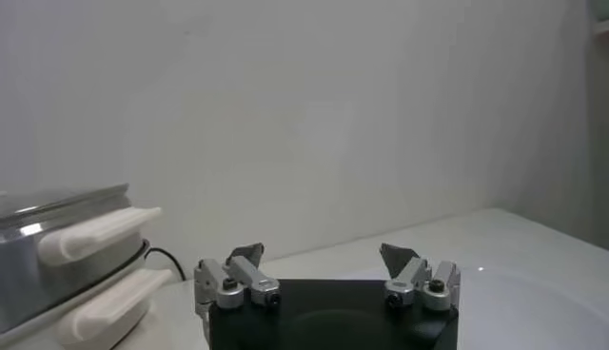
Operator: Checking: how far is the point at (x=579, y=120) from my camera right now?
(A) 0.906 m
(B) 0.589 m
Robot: B
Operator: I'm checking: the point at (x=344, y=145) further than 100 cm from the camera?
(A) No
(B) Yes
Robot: A
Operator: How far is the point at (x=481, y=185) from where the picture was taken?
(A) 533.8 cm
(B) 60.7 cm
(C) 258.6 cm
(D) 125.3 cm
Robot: B
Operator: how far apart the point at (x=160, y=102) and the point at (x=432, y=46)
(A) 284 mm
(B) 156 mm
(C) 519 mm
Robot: C
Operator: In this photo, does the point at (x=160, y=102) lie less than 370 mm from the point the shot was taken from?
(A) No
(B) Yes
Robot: A
